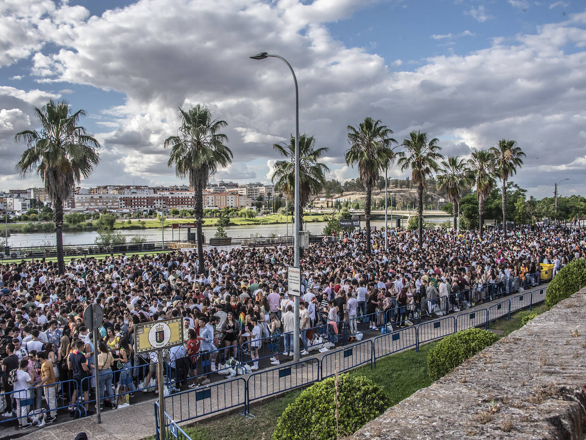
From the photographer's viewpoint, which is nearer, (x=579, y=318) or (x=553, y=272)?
(x=579, y=318)

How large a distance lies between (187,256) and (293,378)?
19598 millimetres

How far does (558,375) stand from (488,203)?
67692 mm

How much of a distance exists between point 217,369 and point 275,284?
5715mm

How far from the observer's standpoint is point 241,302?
1397 centimetres

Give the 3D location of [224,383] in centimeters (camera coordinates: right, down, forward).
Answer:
(-145, 342, 839)

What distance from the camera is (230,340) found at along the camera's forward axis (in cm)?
1082

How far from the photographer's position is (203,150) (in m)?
22.6

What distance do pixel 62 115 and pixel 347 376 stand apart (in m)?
22.9

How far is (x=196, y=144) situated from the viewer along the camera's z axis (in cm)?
2289

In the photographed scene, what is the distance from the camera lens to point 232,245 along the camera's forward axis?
159 ft

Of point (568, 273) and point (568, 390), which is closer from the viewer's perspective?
point (568, 390)

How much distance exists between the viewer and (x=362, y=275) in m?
17.5

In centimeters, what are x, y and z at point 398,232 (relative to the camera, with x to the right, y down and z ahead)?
(1202, 143, 4602)

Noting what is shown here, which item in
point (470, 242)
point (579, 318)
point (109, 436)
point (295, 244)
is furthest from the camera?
point (470, 242)

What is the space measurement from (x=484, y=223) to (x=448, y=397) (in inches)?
2471

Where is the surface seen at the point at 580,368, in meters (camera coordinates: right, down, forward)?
(2.61, 1.35, 3.69)

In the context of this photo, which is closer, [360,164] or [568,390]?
[568,390]

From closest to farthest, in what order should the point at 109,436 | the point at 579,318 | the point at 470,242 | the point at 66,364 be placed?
the point at 579,318
the point at 109,436
the point at 66,364
the point at 470,242

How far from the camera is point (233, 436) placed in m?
7.24

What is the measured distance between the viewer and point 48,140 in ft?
70.6

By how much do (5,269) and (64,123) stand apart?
8488mm

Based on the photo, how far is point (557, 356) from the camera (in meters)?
4.21
